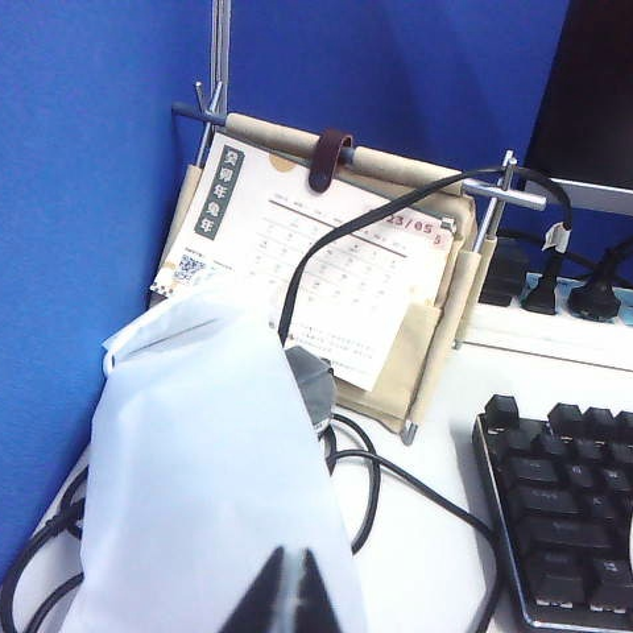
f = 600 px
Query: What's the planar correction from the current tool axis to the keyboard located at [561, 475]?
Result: Go 4.5 in right and 5.5 in down.
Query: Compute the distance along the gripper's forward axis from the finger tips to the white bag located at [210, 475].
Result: Looks like 4.4 in.
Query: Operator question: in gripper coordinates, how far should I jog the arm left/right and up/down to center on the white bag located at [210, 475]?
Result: Move 1.9 in left and 3.6 in down.
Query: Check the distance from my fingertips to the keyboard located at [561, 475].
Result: 9.7 in away.
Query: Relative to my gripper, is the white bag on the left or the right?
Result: Easy: left.
